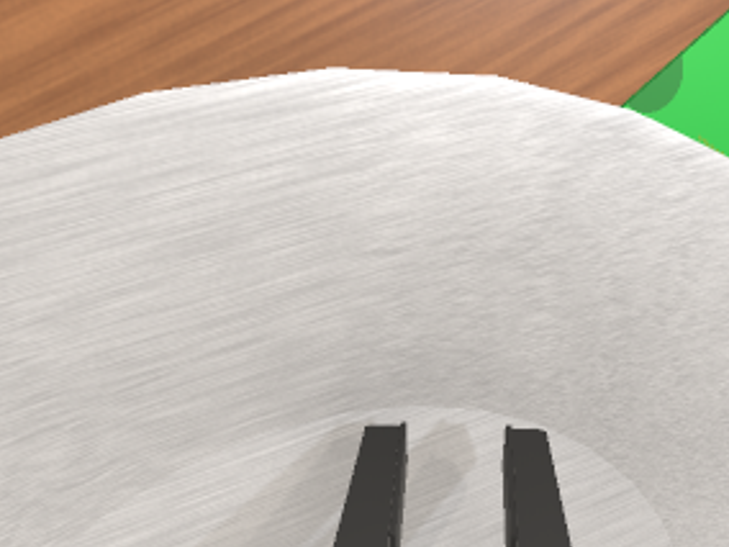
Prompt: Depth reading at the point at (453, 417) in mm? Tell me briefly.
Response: Around 119 millimeters.

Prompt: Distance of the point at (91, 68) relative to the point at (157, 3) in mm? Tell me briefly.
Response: I get 11 millimeters.

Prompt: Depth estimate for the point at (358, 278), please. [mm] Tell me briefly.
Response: Roughly 101 millimeters from the viewpoint.

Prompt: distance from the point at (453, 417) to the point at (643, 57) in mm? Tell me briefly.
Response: Somewhere around 64 millimeters.

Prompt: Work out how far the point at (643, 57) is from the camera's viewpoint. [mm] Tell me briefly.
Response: The point at (643, 57) sits about 116 millimeters away.

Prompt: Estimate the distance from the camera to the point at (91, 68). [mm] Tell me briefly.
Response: Its depth is about 99 millimeters.

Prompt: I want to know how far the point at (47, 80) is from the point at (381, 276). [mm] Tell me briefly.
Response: Close to 47 millimeters.

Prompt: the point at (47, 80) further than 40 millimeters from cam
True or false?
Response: True

